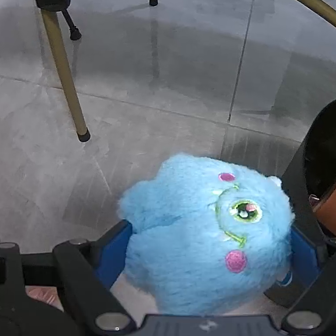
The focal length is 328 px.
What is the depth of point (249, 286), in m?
0.117
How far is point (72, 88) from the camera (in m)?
0.447
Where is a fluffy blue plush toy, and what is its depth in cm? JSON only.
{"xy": [207, 230], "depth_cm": 12.1}
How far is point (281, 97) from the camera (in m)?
0.659
